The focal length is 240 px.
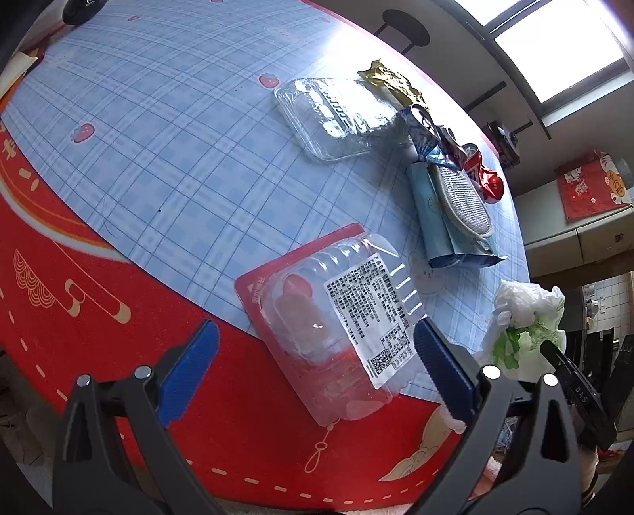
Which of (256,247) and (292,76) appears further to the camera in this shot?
(292,76)

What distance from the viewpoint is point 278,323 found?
0.150 metres

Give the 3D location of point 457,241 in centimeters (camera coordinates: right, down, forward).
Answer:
(14.7, -1.4, 22.6)

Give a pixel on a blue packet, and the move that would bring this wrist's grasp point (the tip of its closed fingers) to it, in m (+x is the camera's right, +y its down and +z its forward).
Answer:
(448, 226), offset (0.137, -0.064, 0.097)

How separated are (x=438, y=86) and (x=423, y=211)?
1.504 ft

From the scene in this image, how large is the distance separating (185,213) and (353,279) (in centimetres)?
12.8

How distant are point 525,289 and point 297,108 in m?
0.285

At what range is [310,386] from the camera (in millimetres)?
159

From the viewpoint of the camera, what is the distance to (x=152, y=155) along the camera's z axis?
15.5cm

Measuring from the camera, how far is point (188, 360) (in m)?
0.079

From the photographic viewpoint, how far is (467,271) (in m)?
0.288

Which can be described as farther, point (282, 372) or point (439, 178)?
point (439, 178)

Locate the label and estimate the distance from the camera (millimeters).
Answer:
(371, 319), 150 millimeters

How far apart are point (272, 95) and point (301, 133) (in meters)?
0.063

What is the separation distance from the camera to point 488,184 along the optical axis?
32.3cm

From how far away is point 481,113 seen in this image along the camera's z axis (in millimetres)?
1056

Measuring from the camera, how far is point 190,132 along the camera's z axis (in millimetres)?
173

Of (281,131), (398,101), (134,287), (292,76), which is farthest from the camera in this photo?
(398,101)

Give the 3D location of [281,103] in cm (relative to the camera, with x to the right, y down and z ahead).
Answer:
(-3.7, -15.5, 21.5)
